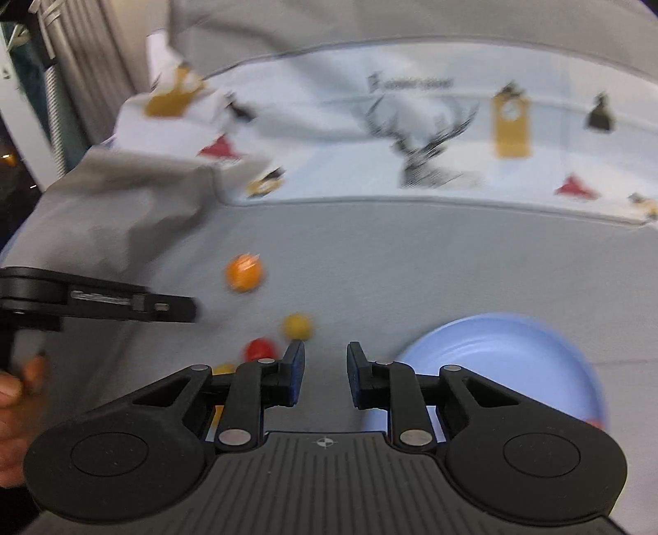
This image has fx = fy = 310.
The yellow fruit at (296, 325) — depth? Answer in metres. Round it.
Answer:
It's 0.28m away.
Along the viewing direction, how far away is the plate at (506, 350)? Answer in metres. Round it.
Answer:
I'd estimate 0.23m.
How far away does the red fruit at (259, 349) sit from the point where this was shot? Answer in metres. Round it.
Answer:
That's 0.26m.
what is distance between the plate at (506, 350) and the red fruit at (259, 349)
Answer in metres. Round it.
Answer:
0.22m or so.
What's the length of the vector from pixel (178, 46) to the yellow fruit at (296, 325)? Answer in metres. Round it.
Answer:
Close to 0.57m.
